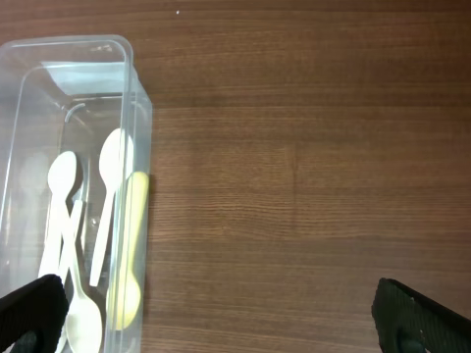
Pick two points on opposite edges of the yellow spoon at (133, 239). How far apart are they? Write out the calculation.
Physical size ≈ 15.6 cm
Endpoints: (119, 330), (145, 173)
Size in the image = √((145 − 119)² + (330 − 173)²) = 159 px
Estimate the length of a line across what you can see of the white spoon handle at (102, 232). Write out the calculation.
Physical size ≈ 10.2 cm
Endpoints: (92, 285), (111, 190)
Size in the image = √((111 − 92)² + (285 − 190)²) = 97 px
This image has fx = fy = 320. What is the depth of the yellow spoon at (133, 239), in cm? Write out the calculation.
Depth = focal length × physical size ÷ size in the image = 320 × 15.6 ÷ 159 = 31.4 cm
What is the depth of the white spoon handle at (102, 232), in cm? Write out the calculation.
Depth = focal length × physical size ÷ size in the image = 320 × 10.2 ÷ 97 = 33.6 cm
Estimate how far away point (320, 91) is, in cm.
36.0
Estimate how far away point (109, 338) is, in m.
0.282
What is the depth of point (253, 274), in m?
0.323
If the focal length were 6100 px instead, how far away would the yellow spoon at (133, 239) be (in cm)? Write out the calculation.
Depth = focal length × physical size ÷ size in the image = 6100 × 15.6 ÷ 159 = 598.5 cm
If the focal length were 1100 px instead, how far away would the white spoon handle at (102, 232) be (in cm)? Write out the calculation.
Depth = focal length × physical size ÷ size in the image = 1100 × 10.2 ÷ 97 = 115.7 cm
